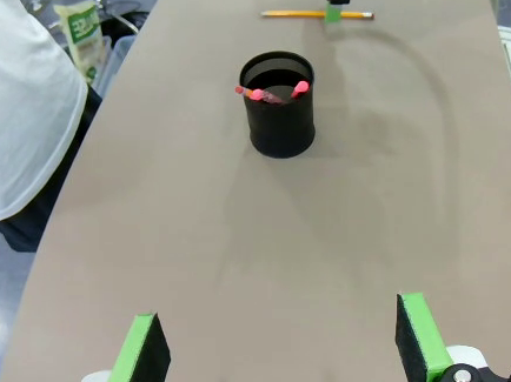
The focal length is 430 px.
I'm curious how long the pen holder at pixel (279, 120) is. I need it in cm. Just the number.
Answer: 12.7
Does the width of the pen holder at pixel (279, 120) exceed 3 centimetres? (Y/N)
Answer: Y
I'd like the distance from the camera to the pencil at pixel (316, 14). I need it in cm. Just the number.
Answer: 64.7
